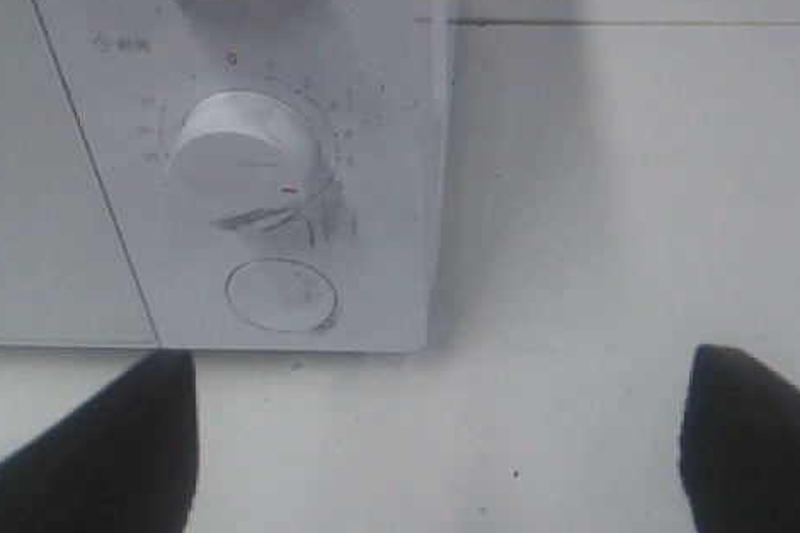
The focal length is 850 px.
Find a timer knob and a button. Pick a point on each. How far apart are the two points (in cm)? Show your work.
Timer knob: at (242, 155), depth ≈ 21.8 cm
Button: at (281, 293), depth ≈ 27.7 cm
Offset in the image plane ≈ 4.3 cm
Depth offset = 27.7 - 21.8 = 5.9 cm
Total distance = sqrt(offset in the image plane^2 + depth offset^2) = sqrt(4.3^2 + 5.9^2) = 7.3 cm
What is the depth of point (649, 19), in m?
0.493
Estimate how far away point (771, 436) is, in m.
0.095
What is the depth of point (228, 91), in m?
0.224
